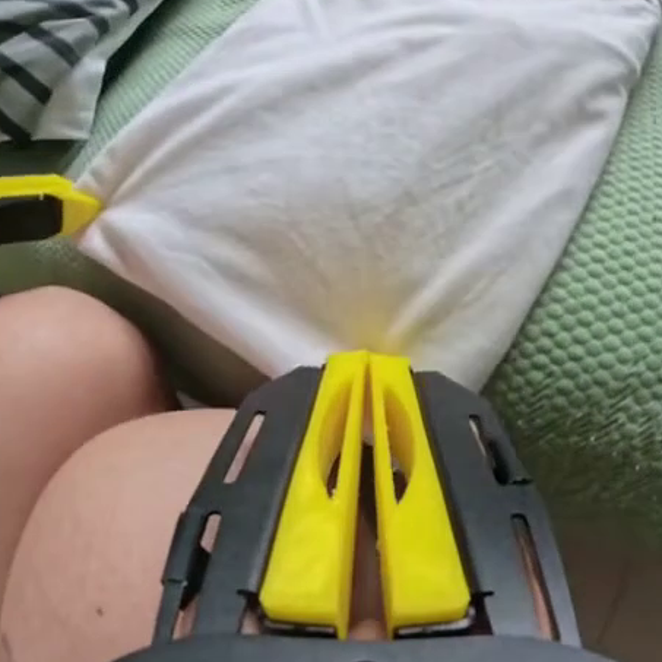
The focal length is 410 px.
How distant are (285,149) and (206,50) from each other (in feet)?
0.542

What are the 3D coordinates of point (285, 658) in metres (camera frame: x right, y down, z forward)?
(-0.007, 0.043, 0.044)

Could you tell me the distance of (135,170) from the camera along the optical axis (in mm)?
259

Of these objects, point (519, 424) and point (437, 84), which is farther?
point (437, 84)

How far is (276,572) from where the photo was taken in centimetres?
6.2

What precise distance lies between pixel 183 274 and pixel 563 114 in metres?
0.224

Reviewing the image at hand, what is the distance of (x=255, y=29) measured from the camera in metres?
0.283

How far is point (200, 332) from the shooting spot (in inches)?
9.41

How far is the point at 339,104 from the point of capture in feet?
0.738

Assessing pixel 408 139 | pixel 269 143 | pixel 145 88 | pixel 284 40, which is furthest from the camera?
pixel 145 88

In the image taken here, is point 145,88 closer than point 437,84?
No

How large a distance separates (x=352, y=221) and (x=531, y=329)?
3.90 inches

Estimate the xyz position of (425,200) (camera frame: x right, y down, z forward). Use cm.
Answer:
(4.4, -6.3, 18.9)

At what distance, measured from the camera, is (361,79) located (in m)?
0.231

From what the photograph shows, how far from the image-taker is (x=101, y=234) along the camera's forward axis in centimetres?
25.3

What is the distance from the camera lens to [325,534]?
0.222 feet

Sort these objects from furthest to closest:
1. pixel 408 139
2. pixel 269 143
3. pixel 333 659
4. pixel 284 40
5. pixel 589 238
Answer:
pixel 284 40 → pixel 269 143 → pixel 408 139 → pixel 589 238 → pixel 333 659

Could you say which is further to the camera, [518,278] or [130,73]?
[130,73]

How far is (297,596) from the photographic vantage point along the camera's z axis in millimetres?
58

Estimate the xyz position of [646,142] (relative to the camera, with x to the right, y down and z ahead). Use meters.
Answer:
(0.174, -0.113, 0.175)

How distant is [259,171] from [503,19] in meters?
0.189

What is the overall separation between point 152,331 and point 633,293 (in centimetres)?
28.0

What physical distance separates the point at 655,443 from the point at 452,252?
131 millimetres
